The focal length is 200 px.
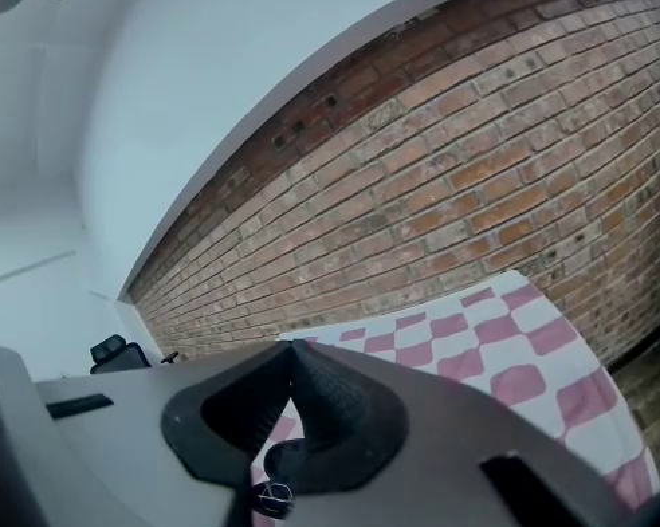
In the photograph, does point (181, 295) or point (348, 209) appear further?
point (181, 295)

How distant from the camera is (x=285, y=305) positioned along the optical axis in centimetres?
75.3

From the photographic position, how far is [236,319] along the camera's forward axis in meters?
0.896

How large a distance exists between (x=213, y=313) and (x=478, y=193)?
1.182 m

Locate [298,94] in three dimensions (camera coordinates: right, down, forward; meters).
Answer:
(-0.075, -0.481, 0.462)

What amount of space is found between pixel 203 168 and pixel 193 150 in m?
0.064

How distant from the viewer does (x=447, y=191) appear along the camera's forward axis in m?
0.459

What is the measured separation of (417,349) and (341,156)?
0.506 m

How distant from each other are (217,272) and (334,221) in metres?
0.597

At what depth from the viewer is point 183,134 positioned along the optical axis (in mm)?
471

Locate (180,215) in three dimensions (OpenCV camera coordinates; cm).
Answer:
(-70.8, -22.2, 78.9)

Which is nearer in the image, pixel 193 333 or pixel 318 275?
pixel 318 275

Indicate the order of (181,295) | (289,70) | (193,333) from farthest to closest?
(193,333) → (181,295) → (289,70)

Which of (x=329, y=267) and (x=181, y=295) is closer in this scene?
(x=329, y=267)

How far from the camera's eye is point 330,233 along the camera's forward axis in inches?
23.36

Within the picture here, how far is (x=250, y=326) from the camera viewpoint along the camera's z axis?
0.878 m

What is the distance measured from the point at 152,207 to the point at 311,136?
2.403 ft

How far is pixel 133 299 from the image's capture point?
1487mm

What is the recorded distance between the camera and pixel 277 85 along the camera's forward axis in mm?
353

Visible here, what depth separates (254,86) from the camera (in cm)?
36.3

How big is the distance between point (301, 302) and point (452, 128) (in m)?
0.690

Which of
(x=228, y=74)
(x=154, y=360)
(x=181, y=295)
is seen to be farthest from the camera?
(x=154, y=360)

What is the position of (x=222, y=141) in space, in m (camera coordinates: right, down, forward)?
(-0.289, -0.334, 0.446)
